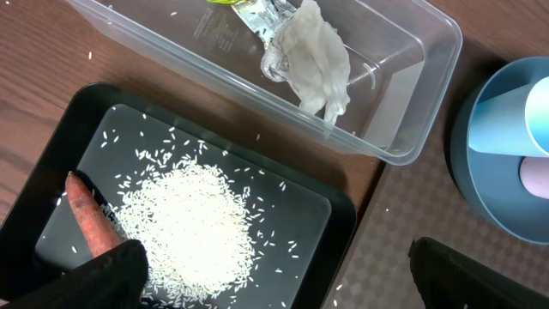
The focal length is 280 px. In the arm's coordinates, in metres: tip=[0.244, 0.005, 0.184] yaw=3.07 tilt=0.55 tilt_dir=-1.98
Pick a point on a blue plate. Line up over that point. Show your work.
Blue plate: at (496, 194)
Going straight down, the gripper lands at: (237, 198)
Error right in the image ≈ 0.311 m
Error up in the image ≈ 0.003 m
Image right, in the arm's axes = (cos(yaw), sin(yaw)) = (cos(3.07), sin(3.07)) = (-0.997, 0.072)
Image up, in the arm's axes = (-sin(yaw), cos(yaw)) = (-0.072, -0.997)
Move = error right × image right + error up × image up = 0.311 × (-0.997, 0.072) + 0.003 × (-0.072, -0.997) = (-0.310, 0.019) m
Goal = tip + move = (0.244, 0.005) + (-0.310, 0.019) = (-0.066, 0.024) m
Distance to move = √((-0.310)² + 0.019²) = 0.311 m
Already lined up (within 0.02 m)? 0.311 ≥ 0.02, so no
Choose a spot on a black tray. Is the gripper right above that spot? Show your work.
Black tray: at (311, 217)
Going straight down, the gripper lands at: (237, 198)
Error right in the image ≈ 0.079 m
Error up in the image ≈ -0.020 m
Image right, in the arm's axes = (cos(yaw), sin(yaw)) = (cos(3.07), sin(3.07)) = (-0.997, 0.072)
Image up, in the arm's axes = (-sin(yaw), cos(yaw)) = (-0.072, -0.997)
Move = error right × image right + error up × image up = 0.079 × (-0.997, 0.072) + (-0.020) × (-0.072, -0.997) = (-0.077, 0.026) m
Goal = tip + move = (0.244, 0.005) + (-0.077, 0.026) = (0.167, 0.031) m
Distance to move = √((-0.077)² + 0.026²) = 0.081 m
Lined up (within 0.02 m)? 0.081 ≥ 0.02, so no
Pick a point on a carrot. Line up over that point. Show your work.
Carrot: at (101, 237)
Going straight down, the gripper lands at: (237, 198)
Error right in the image ≈ -0.119 m
Error up in the image ≈ -0.032 m
Image right, in the arm's axes = (cos(yaw), sin(yaw)) = (cos(3.07), sin(3.07)) = (-0.997, 0.072)
Image up, in the arm's axes = (-sin(yaw), cos(yaw)) = (-0.072, -0.997)
Move = error right × image right + error up × image up = -0.119 × (-0.997, 0.072) + (-0.032) × (-0.072, -0.997) = (0.121, 0.023) m
Goal = tip + move = (0.244, 0.005) + (0.121, 0.023) = (0.365, 0.028) m
Distance to move = √(0.121² + 0.023²) = 0.123 m
Already lined up (within 0.02 m)? 0.123 ≥ 0.02, so no
